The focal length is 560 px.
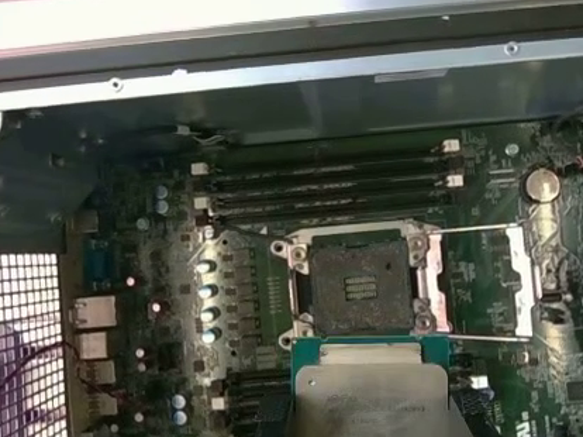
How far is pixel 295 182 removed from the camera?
0.339 metres

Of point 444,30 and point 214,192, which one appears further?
point 214,192

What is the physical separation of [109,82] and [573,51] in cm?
16.2

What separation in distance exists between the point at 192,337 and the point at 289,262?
0.241 ft

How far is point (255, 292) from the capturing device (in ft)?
1.111

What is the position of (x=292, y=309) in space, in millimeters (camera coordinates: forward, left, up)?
(330, -1, -53)

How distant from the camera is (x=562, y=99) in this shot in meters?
0.286

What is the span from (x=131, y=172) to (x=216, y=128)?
0.223 ft

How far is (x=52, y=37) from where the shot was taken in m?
0.383

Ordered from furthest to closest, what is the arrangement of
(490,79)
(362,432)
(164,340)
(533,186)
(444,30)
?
1. (164,340)
2. (533,186)
3. (490,79)
4. (444,30)
5. (362,432)

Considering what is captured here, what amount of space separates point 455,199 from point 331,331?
0.107 m

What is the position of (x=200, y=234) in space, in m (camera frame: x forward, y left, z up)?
(0.344, 0.054, -0.010)

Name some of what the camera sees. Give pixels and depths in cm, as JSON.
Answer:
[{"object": "cpu cover", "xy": [486, 282], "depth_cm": 32.6}]

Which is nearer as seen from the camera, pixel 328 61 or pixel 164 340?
pixel 328 61

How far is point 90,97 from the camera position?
0.658ft

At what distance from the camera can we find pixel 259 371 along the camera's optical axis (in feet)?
1.099

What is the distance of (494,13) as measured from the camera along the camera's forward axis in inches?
7.32

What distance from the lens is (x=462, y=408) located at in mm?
143
